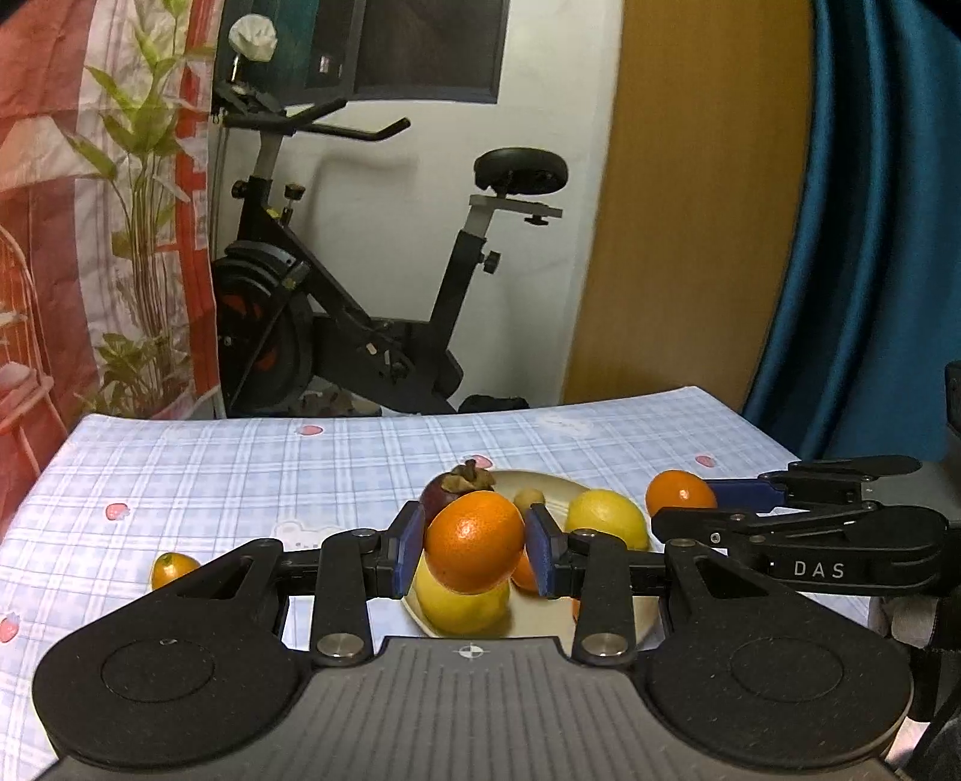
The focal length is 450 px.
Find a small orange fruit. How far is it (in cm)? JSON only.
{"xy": [475, 538], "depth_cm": 13.0}
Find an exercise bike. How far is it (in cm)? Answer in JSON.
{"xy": [275, 343], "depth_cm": 111.1}
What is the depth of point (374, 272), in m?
1.28
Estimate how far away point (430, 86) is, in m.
1.10
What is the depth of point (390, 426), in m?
0.47
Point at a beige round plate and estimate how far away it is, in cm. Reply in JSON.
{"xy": [532, 616], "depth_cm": 27.3}
